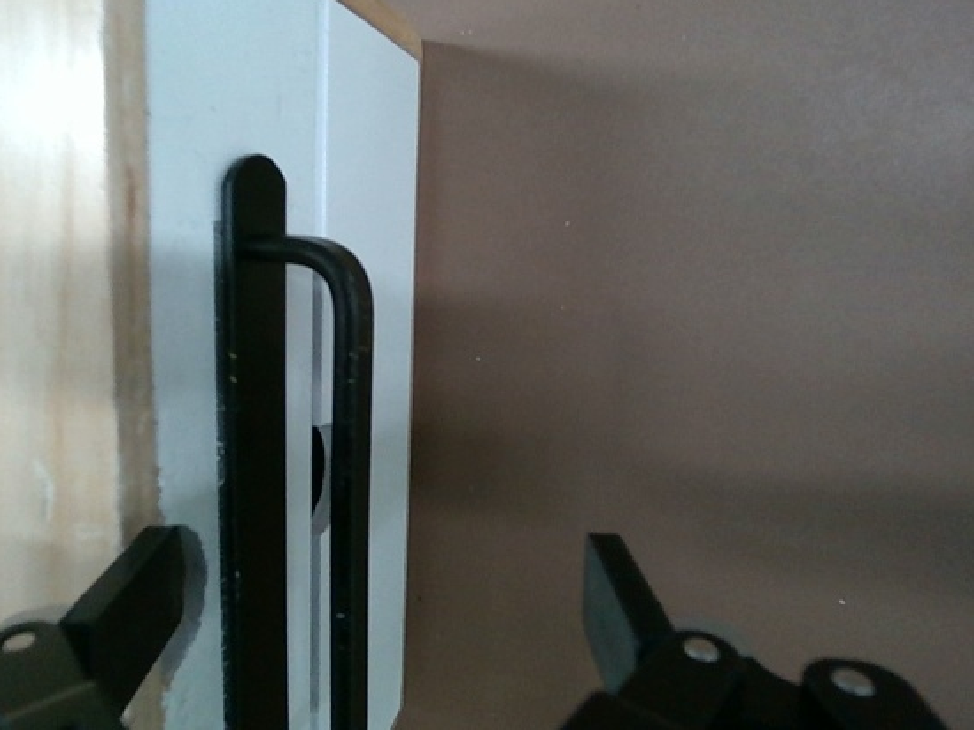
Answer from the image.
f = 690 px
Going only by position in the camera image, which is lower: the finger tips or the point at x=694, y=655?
The point at x=694, y=655.
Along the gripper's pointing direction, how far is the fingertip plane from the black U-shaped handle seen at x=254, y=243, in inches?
0.7 inches.
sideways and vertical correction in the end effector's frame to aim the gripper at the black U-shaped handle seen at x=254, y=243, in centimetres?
Left 3.4 centimetres, then up 7.9 centimetres.
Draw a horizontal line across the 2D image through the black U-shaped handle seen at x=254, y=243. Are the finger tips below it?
Yes.
